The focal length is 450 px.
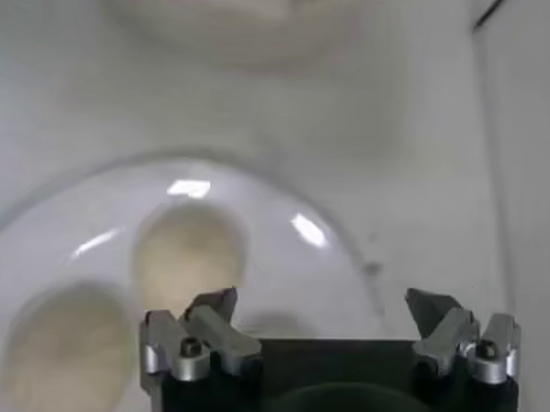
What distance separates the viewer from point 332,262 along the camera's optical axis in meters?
0.357

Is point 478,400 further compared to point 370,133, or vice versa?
point 370,133

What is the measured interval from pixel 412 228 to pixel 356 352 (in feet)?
0.789

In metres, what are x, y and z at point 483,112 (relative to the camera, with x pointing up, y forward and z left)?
(0.090, 0.413, -0.201)

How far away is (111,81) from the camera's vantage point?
35.3 centimetres

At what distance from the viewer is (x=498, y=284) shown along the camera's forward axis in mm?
387

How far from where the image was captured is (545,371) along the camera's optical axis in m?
0.383

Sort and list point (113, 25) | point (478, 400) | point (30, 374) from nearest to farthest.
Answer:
point (478, 400) → point (30, 374) → point (113, 25)

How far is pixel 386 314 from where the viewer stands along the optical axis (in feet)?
1.178

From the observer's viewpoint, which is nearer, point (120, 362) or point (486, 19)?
point (120, 362)

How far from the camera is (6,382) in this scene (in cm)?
30.7

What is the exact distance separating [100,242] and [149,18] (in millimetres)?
185

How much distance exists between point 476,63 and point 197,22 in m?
0.268

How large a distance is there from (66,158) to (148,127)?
63mm

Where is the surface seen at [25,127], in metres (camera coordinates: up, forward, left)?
(0.058, 0.337, 0.183)

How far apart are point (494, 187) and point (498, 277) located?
0.082 m

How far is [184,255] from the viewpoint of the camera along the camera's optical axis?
1.111 feet

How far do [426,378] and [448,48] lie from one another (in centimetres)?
36.4

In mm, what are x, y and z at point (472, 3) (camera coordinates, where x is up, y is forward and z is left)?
(206, 433, -201)

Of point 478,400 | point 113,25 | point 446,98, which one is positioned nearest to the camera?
point 478,400

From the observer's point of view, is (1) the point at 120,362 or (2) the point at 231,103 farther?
(2) the point at 231,103

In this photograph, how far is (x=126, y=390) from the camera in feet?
1.045

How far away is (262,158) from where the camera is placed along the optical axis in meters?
0.360
